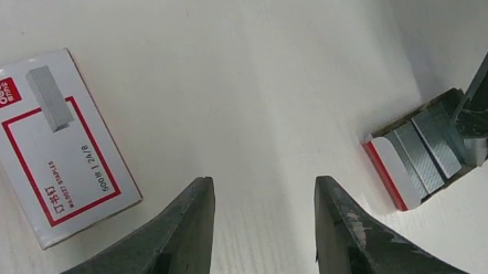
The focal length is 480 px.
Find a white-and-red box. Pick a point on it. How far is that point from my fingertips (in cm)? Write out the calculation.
Where the fingertips would meet: pixel (264, 187), depth ≈ 14.9 cm
White-and-red box: pixel (36, 112), depth ≈ 17.8 cm
Ahead = object depth - fingertip depth = 17.8 - 14.9 = 2.9 cm
Right of the fingertips ≈ -8.5 cm
Down from the fingertips ≈ -2.4 cm
Distance = sqrt(ahead^2 + right^2 + down^2) = sqrt(2.9^2 + (-8.5)^2 + (-2.4)^2) = 9.3 cm
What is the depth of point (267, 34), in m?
0.237
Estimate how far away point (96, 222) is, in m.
0.177
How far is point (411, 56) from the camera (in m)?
0.267
